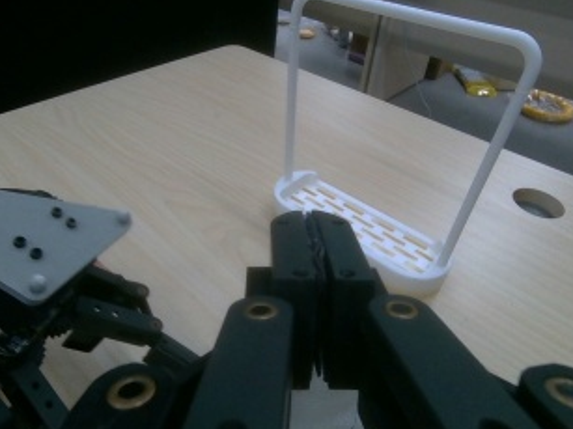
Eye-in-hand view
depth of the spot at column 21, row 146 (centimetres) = 44
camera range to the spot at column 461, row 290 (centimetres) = 33
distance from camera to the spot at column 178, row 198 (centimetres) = 40
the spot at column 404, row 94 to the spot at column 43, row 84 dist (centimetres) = 165
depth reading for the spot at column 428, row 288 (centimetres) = 31
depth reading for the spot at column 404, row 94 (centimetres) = 207
